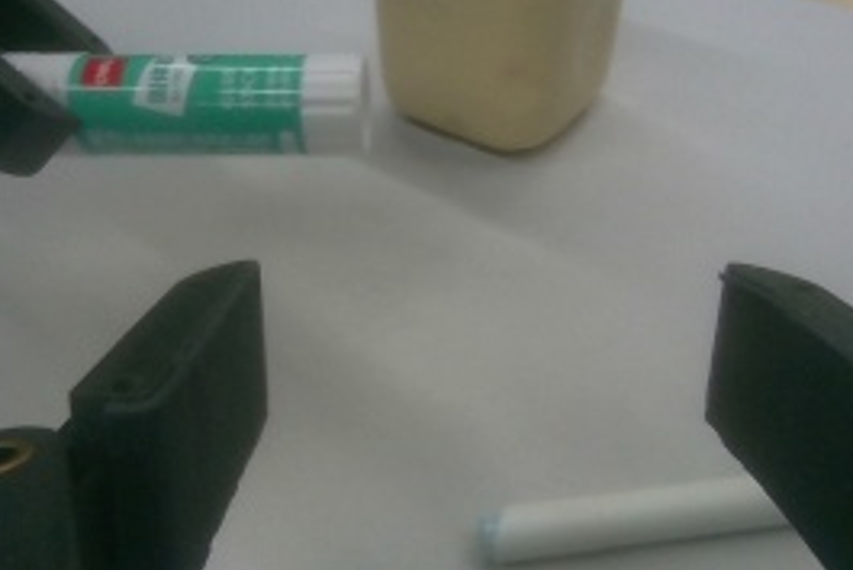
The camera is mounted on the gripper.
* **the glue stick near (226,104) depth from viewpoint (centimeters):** 16.5
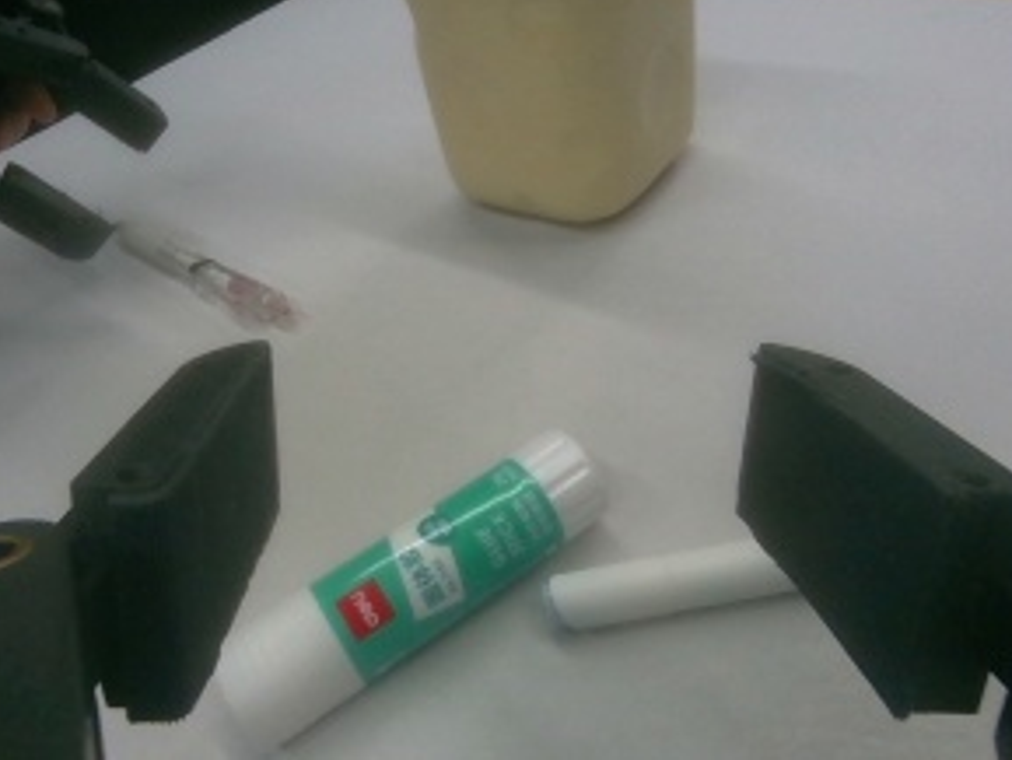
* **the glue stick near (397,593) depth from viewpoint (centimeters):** 16.6
